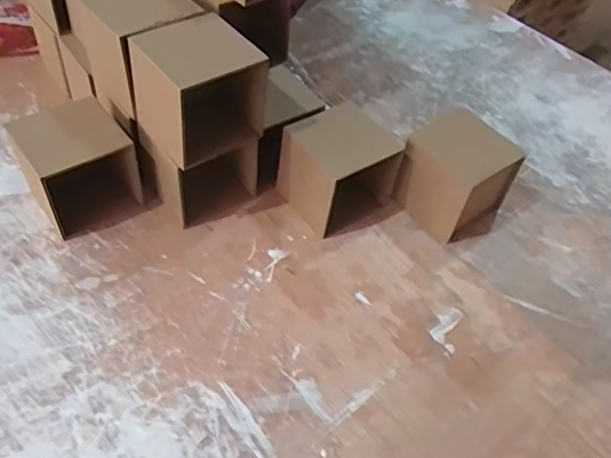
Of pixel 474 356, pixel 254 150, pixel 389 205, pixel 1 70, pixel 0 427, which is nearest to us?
pixel 0 427

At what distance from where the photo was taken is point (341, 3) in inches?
43.34

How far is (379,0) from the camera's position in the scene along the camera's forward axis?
1.145 meters

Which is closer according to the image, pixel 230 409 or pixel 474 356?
pixel 230 409

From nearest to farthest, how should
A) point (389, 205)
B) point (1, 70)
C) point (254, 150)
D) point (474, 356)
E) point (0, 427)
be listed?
point (0, 427) < point (474, 356) < point (254, 150) < point (389, 205) < point (1, 70)

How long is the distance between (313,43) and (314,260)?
0.488 meters

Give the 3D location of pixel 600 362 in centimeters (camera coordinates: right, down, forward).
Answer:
(33.9, 15.4, 64.2)

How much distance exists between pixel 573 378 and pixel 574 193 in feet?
1.020

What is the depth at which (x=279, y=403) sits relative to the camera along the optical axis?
1.878 ft

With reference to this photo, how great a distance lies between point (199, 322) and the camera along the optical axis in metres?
0.623

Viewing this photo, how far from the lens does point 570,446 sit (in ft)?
1.879

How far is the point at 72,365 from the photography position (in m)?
0.572

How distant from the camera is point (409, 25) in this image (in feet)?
3.533

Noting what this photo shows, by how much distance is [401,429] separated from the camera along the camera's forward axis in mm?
571

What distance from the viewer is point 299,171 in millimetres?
724

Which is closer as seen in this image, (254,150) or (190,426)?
(190,426)

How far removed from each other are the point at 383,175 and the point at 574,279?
0.275m

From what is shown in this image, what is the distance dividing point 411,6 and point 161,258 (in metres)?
0.783

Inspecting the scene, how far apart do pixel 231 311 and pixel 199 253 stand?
94mm

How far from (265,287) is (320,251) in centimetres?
9.0

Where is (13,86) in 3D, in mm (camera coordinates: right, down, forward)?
(-458, -224, 856)

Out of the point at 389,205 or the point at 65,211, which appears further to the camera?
the point at 389,205

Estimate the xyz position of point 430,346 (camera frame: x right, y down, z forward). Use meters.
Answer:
(0.142, 0.135, 0.636)
